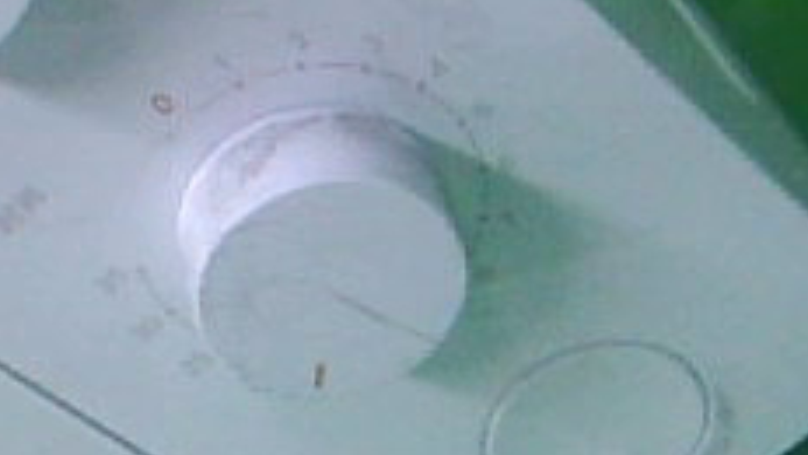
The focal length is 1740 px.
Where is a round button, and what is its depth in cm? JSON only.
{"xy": [603, 425], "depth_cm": 26.6}
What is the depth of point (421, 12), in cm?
22.3
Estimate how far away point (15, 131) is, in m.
0.226
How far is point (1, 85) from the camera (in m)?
0.222
